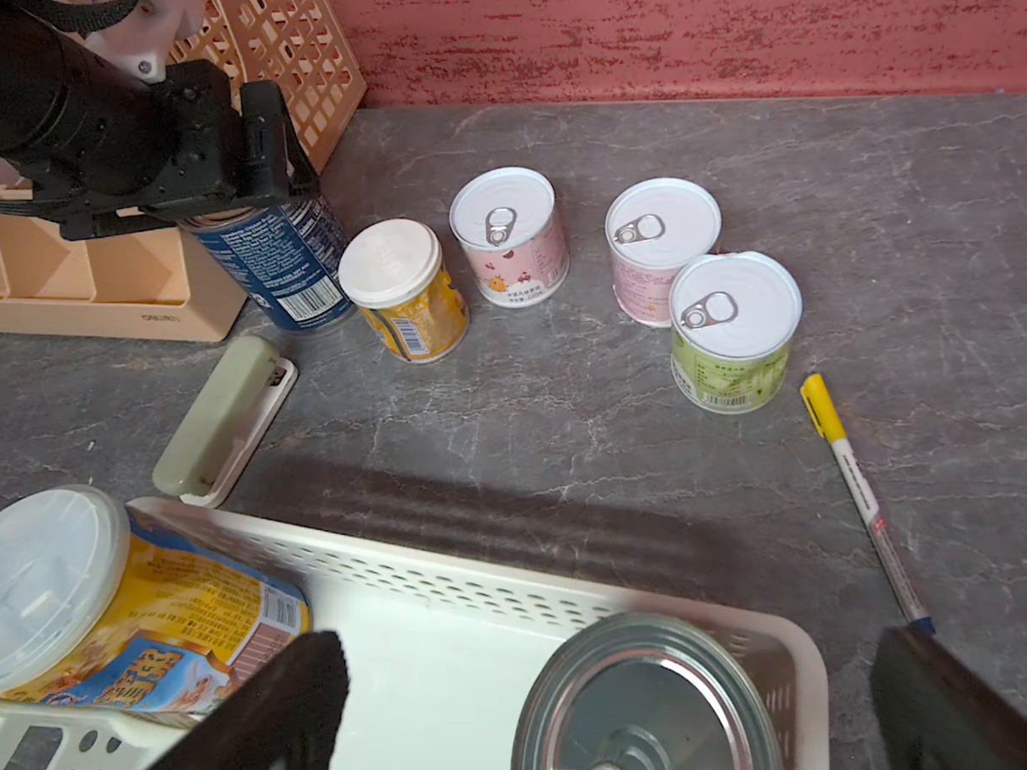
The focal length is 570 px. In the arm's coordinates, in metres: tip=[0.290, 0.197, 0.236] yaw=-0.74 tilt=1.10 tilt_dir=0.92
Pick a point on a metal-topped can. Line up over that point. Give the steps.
Metal-topped can: pixel (646, 750)
Spot straight below the gripper: (656, 727)
Gap right in the picture ~ -0.004 m
Gap up in the picture ~ -0.006 m
Picture right, in the arm's axes = (cos(yaw), sin(yaw)) = (cos(-0.74), sin(-0.74)) = (0.738, -0.674)
Picture up, in the arm's axes = (-sin(yaw), cos(yaw)) = (0.674, 0.738)
Move = gap right * picture right + gap up * picture up = -0.004 * (0.738, -0.674) + (-0.006) * (0.674, 0.738) = (-0.007, -0.002) m
New position = tip + move = (0.290, 0.197) + (-0.007, -0.002) = (0.283, 0.195) m
Length of the move = sqrt((-0.007)**2 + (-0.002)**2) = 0.007 m
Lined up before the move (within 0.02 m)? 0.007 < 0.02, so yes
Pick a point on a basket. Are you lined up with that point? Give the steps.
Basket: pixel (448, 627)
Spot straight below the gripper: (656, 727)
Gap right in the picture ~ -0.120 m
Gap up in the picture ~ 0.050 m
Picture right, in the arm's axes = (cos(yaw), sin(yaw)) = (cos(-0.74), sin(-0.74)) = (0.738, -0.674)
Picture up, in the arm's axes = (-sin(yaw), cos(yaw)) = (0.674, 0.738)
Move = gap right * picture right + gap up * picture up = -0.120 * (0.738, -0.674) + 0.050 * (0.674, 0.738) = (-0.055, 0.118) m
New position = tip + move = (0.290, 0.197) + (-0.055, 0.118) = (0.235, 0.315) m
Length of the move = sqrt((-0.055)**2 + 0.118**2) = 0.130 m
Lined up (within 0.02 m)? 0.130 >= 0.02, so no
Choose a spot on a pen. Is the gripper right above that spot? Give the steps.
Pen: pixel (816, 397)
Spot straight below the gripper: (656, 727)
Gap right in the picture ~ 0.098 m
Gap up in the picture ~ 0.168 m
Picture right, in the arm's axes = (cos(yaw), sin(yaw)) = (cos(-0.74), sin(-0.74)) = (0.738, -0.674)
Picture up, in the arm's axes = (-sin(yaw), cos(yaw)) = (0.674, 0.738)
Move = gap right * picture right + gap up * picture up = 0.098 * (0.738, -0.674) + 0.168 * (0.674, 0.738) = (0.186, 0.058) m
New position = tip + move = (0.290, 0.197) + (0.186, 0.058) = (0.476, 0.255) m
Length of the move = sqrt(0.186**2 + 0.058**2) = 0.195 m
Lined up (within 0.02 m)? 0.195 >= 0.02, so no
